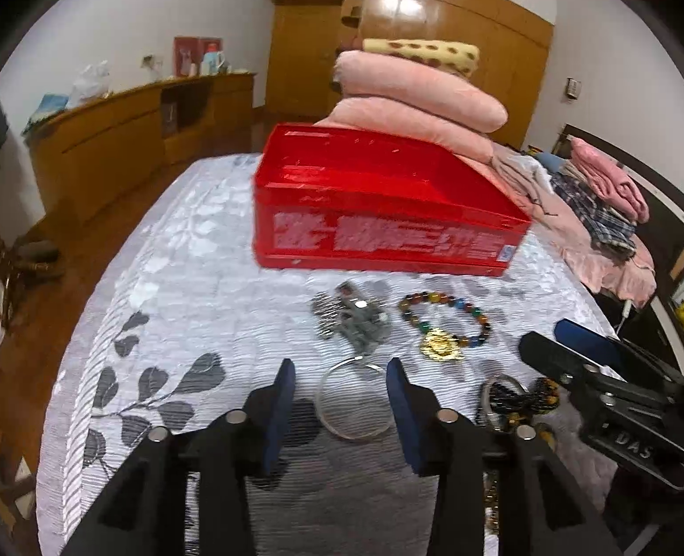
At what distance from the camera does the surface at 239,313 appear?
16.6 cm, roughly.

closer one? the surface at 517,103 / the surface at 226,368
Pretty sure it's the surface at 226,368.

How far into the scene is the surface at 545,302, counting from the camera?
Around 22.8 cm.

how far between the surface at 370,63 and the surface at 545,302
They're about 92.1 cm apart.

dist the surface at 517,103 to the surface at 460,313?
Around 366.7 cm, point to point.

Give the 3D distance separating the surface at 239,313 and the surface at 226,368.
It comes to 4.1 cm.

How far does the surface at 460,313 lie from the point of view of this shot?
Roughly 19.9 cm from the viewpoint.

What is the distance between the camera and the surface at 370,63?
Roughly 72.2 cm.

